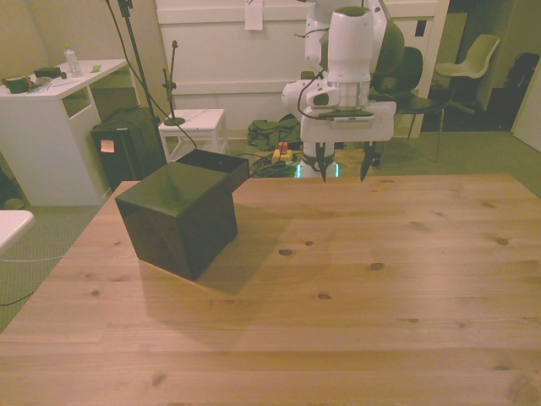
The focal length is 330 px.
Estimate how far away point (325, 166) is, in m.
0.745
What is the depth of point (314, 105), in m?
0.667
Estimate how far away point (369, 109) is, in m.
0.677
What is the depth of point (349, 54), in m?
0.611
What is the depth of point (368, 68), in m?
0.640
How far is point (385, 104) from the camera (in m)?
0.680
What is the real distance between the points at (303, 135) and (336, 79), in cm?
13.0
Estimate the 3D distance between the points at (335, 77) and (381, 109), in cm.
11.8
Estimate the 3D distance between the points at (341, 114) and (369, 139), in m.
0.087
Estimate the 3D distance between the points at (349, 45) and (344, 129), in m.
0.164
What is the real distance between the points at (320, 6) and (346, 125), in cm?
35.7
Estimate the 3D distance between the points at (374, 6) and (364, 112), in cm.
26.2
